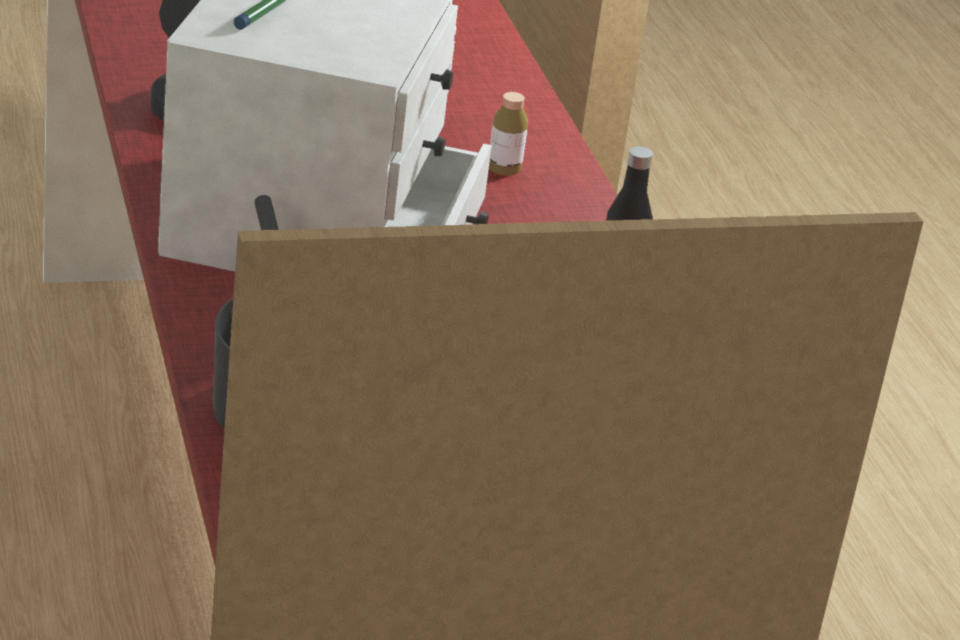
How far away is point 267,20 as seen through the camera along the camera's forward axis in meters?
2.859

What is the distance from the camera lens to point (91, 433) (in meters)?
3.888

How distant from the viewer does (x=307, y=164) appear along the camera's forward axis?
2816 millimetres

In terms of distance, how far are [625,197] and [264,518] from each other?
75.8cm

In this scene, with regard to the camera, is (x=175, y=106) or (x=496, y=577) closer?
(x=496, y=577)

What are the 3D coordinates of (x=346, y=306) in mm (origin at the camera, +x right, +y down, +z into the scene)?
(-132, -13, 2212)

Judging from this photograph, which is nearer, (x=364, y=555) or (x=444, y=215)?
(x=364, y=555)

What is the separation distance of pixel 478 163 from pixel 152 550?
38.81 inches

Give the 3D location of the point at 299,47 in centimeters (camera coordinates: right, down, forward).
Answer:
(-22.7, -34.2, 280.2)

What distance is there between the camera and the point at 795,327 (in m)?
2.372

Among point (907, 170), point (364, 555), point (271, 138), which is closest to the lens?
point (364, 555)

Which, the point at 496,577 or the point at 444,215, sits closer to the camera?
the point at 496,577

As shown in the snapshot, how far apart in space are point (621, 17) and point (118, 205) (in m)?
1.014

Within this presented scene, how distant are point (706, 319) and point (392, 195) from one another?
0.629 m

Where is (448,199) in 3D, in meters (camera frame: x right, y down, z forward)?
(-0.044, -0.168, 3.120)

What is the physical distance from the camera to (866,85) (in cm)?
549.6

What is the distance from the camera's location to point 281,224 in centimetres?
286.9

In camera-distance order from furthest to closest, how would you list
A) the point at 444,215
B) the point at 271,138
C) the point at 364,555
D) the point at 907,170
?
the point at 907,170, the point at 444,215, the point at 271,138, the point at 364,555

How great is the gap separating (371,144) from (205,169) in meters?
0.227

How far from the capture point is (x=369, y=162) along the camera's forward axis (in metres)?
2.797

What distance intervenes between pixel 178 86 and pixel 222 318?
347 mm

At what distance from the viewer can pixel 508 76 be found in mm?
3516

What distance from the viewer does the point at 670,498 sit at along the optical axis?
8.062 feet
